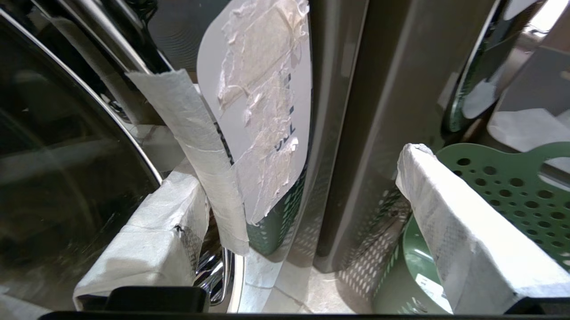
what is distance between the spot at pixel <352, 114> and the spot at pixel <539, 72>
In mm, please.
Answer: Looks like 675 mm.
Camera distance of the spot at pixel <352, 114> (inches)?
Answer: I'd say 9.0 in.
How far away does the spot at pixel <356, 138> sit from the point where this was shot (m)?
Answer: It's 0.252 m away.
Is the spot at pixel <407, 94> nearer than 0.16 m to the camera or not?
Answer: Nope.
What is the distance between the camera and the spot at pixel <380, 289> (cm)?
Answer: Roughly 46.5 cm.
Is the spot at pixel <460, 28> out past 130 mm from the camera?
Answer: Yep.
